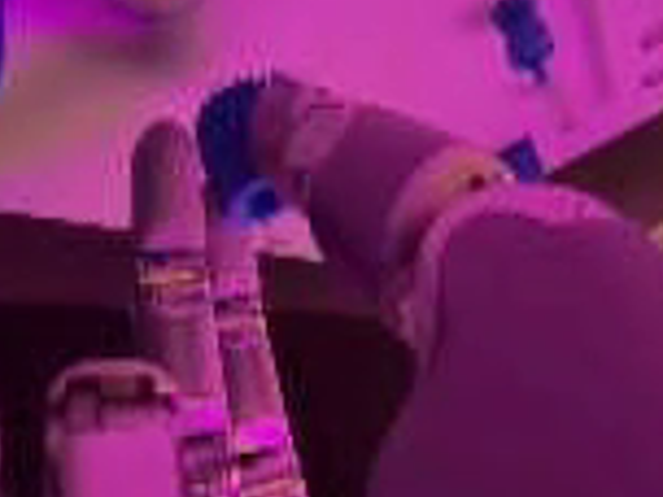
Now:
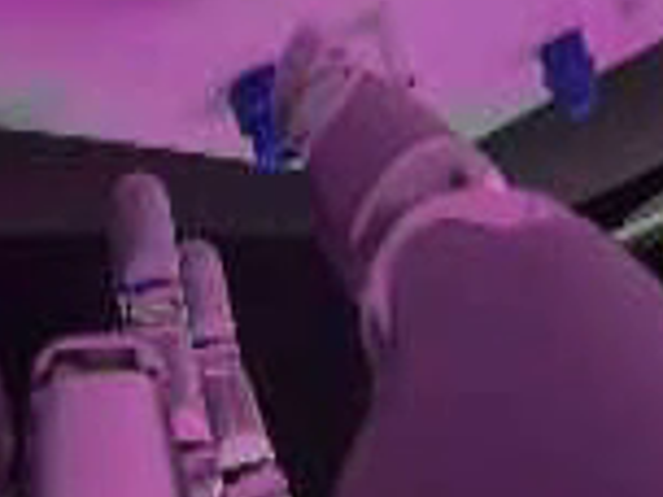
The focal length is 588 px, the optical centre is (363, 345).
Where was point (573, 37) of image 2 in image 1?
[525, 144]
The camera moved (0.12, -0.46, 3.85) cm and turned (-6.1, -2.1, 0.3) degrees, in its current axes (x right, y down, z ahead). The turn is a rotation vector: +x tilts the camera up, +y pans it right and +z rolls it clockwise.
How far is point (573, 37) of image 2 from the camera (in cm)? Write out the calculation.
Match in image 1: (525, 144)
Lens distortion: too large to triangulate
Depth by eye: about 21.3 cm
